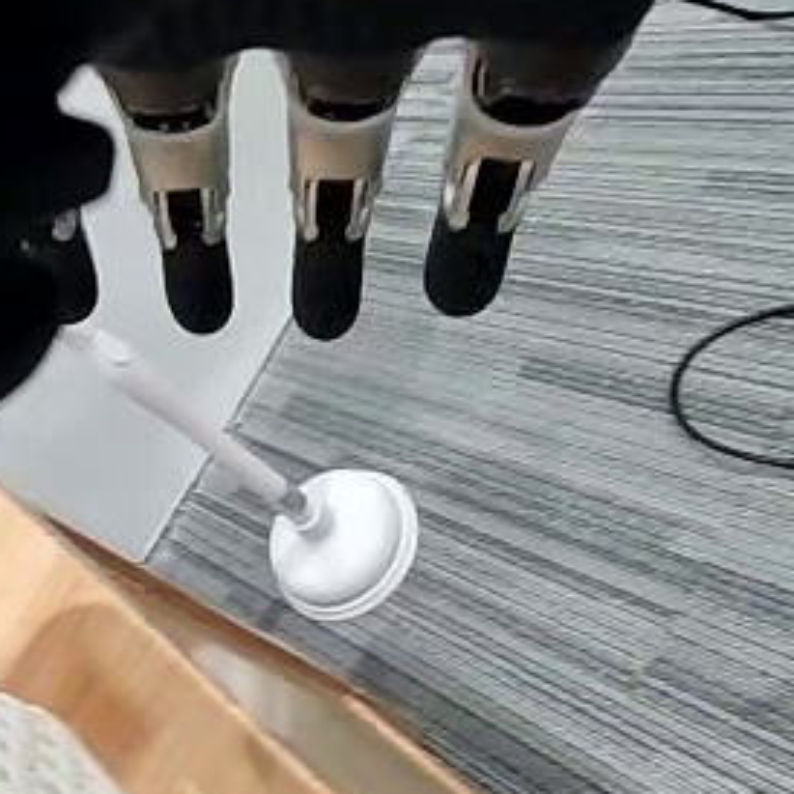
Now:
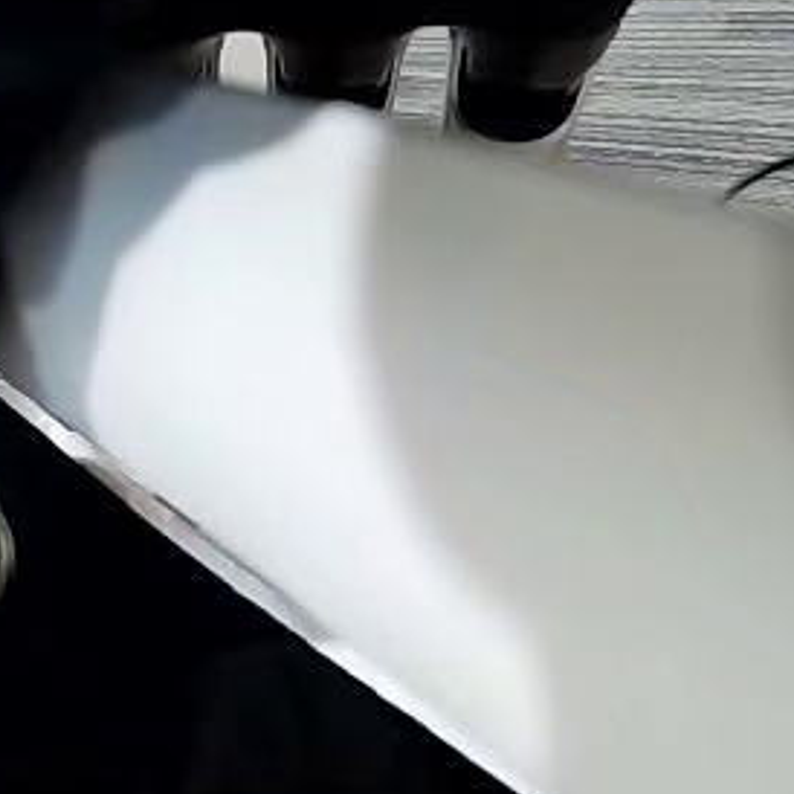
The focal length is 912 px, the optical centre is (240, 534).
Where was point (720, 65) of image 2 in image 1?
[699, 217]
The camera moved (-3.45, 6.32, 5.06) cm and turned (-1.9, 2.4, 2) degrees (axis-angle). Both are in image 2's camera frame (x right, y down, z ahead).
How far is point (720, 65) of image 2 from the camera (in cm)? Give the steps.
Same point in image 1: (699, 217)
Lens distortion: small
With the camera's turn undone = (699, 217) rotated by (1.9, -2.4, -2) degrees = (646, 174)
Shift in y = 174 - 65 = 109 px
Pixels from centre = 174 - 534 = -360 px
Depth = (focal length * move down - pixels from centre * move ahead) / shift = (912 * 6.32 - (-360) * 5.06) / 109 = (5763.84 - (-1821.6)) / 109 = 7585.44 / 109 = 69.6 cm
